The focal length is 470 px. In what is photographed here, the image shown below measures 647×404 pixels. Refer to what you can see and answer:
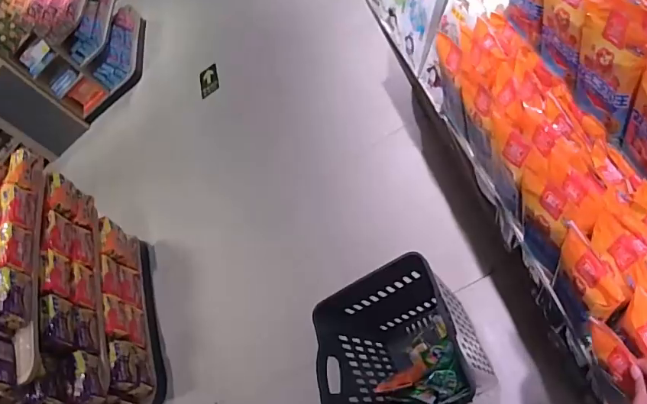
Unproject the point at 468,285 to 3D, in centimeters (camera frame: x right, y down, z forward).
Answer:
(53.5, 31.6, 168.1)

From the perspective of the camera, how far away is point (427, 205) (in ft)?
6.38

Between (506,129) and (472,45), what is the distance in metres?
0.21

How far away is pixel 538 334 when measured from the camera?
1.41m

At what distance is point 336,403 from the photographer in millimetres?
1170

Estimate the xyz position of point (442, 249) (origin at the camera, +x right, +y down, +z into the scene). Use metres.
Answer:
(0.465, 0.189, 1.814)

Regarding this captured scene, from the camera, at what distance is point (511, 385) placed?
4.695 ft

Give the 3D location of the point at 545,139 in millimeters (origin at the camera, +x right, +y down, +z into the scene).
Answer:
(355, -102, 695)

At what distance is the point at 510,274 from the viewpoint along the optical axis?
5.225 ft

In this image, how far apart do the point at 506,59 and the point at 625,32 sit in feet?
0.90

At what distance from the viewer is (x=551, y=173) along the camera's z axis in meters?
0.67

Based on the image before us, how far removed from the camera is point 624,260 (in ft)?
1.85

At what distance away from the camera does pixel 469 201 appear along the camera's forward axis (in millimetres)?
1858

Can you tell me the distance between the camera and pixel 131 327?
2.02 metres
